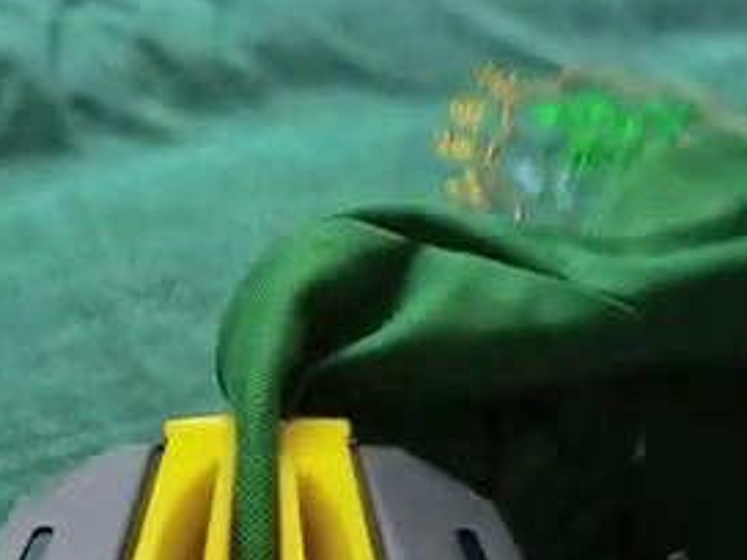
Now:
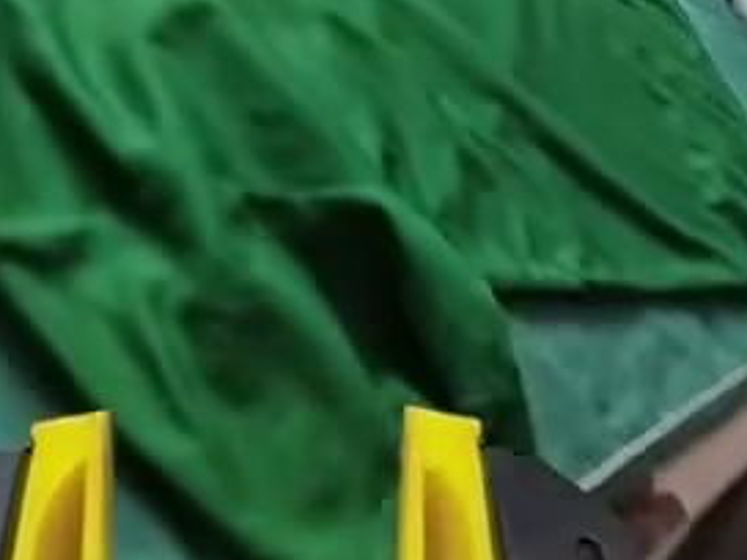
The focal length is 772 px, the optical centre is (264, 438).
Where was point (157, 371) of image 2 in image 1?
out of view
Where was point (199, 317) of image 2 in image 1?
out of view
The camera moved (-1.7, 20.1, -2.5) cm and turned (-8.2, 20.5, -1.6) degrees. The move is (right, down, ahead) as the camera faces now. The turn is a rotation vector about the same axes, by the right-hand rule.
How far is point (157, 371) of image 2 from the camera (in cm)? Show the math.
Match in image 1: out of view, so can't triangulate
Depth by eye ≈ 31.9 cm
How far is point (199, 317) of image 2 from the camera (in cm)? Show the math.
Match in image 1: out of view, so can't triangulate
Depth by eye ≈ 33.2 cm
